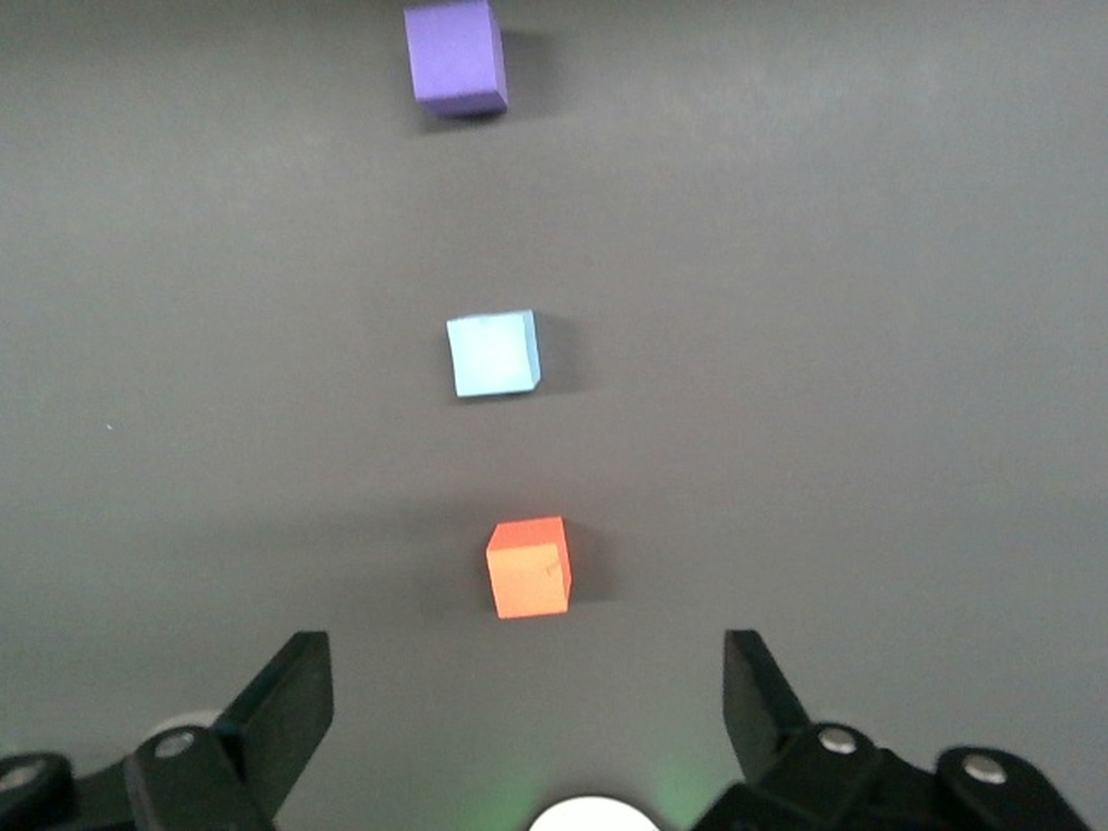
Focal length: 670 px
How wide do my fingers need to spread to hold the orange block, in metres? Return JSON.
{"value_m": 0.069}

